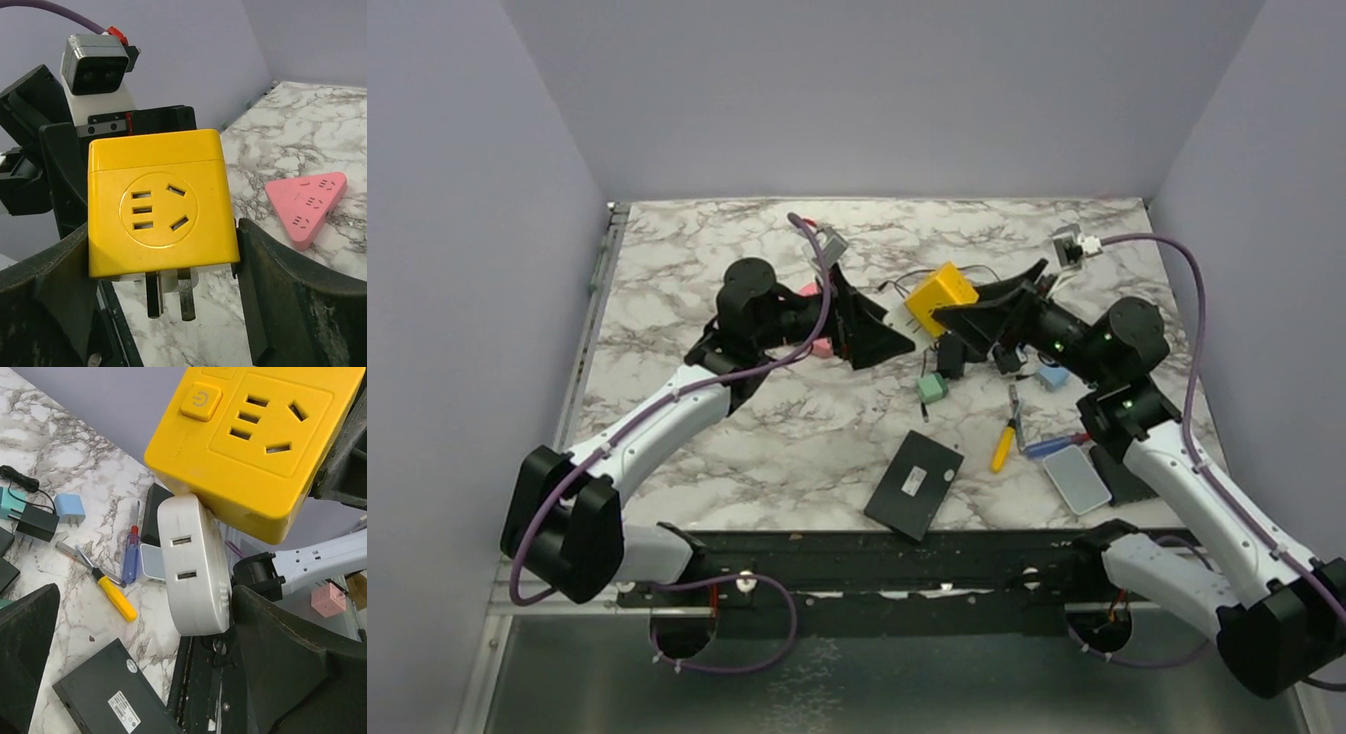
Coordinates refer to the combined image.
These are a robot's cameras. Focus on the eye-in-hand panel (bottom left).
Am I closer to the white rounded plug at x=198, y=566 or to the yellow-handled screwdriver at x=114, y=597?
the white rounded plug

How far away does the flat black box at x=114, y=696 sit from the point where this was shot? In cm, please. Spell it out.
thirty-seven centimetres

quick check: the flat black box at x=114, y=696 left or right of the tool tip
left

